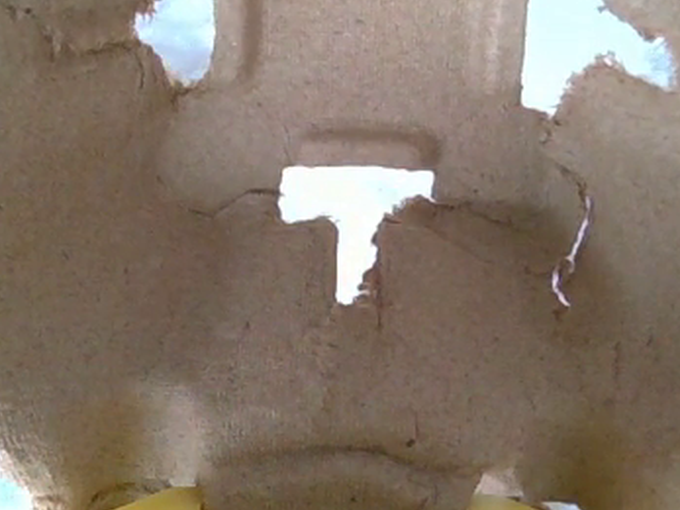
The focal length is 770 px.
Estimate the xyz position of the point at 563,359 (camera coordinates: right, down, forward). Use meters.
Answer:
(0.026, 0.012, 0.090)

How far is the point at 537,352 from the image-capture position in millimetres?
90

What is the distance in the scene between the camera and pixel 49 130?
0.245ft

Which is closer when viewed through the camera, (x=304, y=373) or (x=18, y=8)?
(x=18, y=8)

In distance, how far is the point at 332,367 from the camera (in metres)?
0.089

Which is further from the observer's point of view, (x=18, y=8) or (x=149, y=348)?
(x=149, y=348)

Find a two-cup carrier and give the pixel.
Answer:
[347, 150]

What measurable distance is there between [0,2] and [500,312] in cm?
6.2

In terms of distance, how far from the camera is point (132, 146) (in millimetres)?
83

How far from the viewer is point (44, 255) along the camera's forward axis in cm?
7.9

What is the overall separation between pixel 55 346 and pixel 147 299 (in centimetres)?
1.2

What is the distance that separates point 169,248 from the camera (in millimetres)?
89

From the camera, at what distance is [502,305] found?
0.299 ft

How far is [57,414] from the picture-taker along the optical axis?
0.083 meters

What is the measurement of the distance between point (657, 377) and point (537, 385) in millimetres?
13

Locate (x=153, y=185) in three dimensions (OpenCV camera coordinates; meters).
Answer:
(-0.021, -0.008, 0.087)

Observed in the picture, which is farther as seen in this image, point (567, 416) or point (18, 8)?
point (567, 416)

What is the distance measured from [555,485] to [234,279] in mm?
45
